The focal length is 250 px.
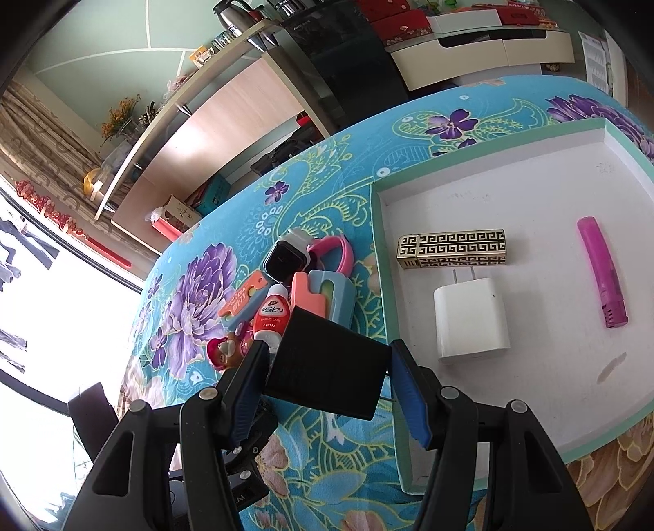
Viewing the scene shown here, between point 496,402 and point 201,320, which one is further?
point 201,320

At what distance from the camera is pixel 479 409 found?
0.220ft

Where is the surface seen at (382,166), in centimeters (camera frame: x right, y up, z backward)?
(6.1, 12.4, -24.5)

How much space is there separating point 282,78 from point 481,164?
0.798 metres

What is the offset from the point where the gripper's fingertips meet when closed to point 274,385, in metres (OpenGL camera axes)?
(-0.022, -0.005, 0.037)

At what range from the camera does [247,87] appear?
3.121 ft

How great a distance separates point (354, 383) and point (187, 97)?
156.0cm

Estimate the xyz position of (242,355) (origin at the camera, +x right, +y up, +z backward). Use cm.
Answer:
(-7.5, -6.7, -20.9)

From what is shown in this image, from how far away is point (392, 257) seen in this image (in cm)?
18.7

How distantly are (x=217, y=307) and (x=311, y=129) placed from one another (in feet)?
3.828

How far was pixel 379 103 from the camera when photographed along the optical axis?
0.943m

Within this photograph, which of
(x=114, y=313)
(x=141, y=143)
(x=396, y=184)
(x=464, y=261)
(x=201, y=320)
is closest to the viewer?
(x=464, y=261)

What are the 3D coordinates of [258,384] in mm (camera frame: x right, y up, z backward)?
(-27, -41, -92)

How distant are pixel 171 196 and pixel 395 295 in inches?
59.81

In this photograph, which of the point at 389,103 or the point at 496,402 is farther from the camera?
the point at 389,103

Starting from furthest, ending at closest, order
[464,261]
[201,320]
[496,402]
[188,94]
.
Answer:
[188,94], [201,320], [464,261], [496,402]

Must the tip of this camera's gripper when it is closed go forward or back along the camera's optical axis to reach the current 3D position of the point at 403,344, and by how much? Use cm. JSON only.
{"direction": "back", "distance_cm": 2.4}

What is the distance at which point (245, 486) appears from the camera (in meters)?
0.100

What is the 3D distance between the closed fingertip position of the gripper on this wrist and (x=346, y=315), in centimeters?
5.1

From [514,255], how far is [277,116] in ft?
4.528

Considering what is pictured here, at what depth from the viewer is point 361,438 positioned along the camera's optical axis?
0.458 ft

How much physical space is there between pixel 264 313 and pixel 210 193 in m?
1.587

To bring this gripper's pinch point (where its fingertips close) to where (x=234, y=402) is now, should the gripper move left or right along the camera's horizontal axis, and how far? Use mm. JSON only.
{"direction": "left", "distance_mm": 31}

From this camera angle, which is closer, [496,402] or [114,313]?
[496,402]

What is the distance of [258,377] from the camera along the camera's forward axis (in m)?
0.092

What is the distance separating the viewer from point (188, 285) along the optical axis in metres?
0.365

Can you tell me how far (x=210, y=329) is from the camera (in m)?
0.279
